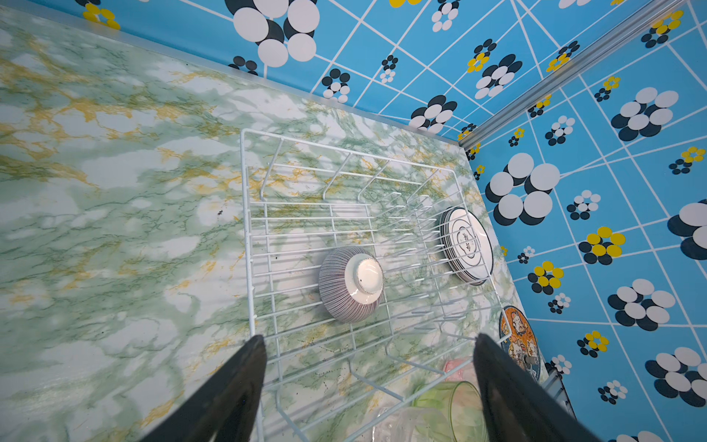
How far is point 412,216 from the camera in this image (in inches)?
23.89

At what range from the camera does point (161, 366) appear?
26.8 centimetres

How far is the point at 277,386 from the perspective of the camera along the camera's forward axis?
31.8cm

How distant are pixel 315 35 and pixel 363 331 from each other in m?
0.514

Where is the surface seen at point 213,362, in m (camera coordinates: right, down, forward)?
(-0.185, 0.174, 0.293)

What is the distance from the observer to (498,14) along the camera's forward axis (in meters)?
0.526

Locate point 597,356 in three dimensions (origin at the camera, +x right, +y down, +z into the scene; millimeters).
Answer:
(602, 378, 656)

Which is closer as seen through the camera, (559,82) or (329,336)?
(329,336)

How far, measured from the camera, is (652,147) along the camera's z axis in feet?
1.929

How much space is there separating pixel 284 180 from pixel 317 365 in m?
0.280

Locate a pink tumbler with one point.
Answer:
[457,367]

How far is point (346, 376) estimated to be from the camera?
1.231ft

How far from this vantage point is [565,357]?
0.708 meters

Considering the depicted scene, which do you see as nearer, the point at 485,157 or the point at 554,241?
the point at 554,241

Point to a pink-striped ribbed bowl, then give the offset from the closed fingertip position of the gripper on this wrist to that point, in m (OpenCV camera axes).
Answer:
[350, 282], offset (-0.025, 0.053, 0.260)

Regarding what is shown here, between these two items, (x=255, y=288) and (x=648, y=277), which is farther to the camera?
(x=648, y=277)

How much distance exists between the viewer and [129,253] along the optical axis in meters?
0.285

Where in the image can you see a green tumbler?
(452, 402)

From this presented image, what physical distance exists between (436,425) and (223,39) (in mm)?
682

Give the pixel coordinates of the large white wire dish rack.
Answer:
(249, 236)

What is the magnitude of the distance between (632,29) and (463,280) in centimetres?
70.8
